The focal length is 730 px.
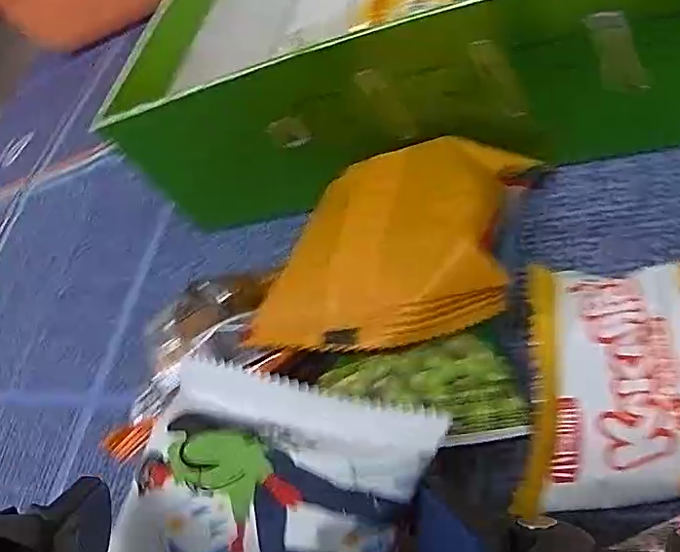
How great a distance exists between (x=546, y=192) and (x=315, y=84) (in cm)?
7.9

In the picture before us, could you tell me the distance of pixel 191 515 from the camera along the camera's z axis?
0.143 metres

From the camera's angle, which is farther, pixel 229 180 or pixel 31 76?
pixel 31 76

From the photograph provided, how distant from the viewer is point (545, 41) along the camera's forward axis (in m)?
0.183

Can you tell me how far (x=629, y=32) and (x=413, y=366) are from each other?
0.342ft

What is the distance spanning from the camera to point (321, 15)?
363mm

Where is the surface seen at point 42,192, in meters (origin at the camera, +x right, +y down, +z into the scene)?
(-0.182, -0.053, 0.420)

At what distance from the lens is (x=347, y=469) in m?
0.135

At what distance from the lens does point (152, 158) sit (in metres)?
0.262

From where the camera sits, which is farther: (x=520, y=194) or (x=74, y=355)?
(x=74, y=355)

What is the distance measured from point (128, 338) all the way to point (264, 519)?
168mm

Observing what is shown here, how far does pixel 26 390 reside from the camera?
1.002ft

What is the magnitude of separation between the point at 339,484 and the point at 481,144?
12.8 cm

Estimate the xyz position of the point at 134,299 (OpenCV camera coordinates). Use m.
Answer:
(-0.087, 0.010, 0.302)

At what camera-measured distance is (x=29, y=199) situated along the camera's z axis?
1.401 ft

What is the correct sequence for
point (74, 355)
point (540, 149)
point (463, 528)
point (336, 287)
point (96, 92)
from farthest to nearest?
point (96, 92), point (74, 355), point (540, 149), point (336, 287), point (463, 528)

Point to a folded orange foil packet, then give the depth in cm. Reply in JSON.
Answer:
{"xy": [396, 254], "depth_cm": 18.1}

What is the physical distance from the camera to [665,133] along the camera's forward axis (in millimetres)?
201
